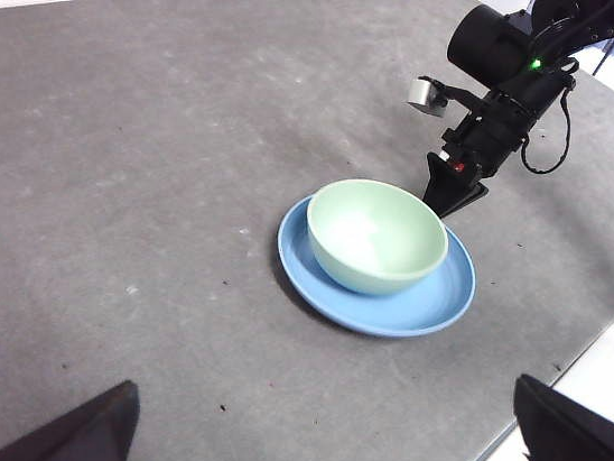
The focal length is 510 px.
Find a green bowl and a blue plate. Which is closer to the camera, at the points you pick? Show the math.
Green bowl: at (377, 236), depth ≈ 54.8 cm
Blue plate: at (424, 309), depth ≈ 49.7 cm
Compare the depths: 49.7 < 54.8
Answer: blue plate
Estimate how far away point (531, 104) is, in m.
0.47
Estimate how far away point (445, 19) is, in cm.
94.4
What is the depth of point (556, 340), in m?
0.52
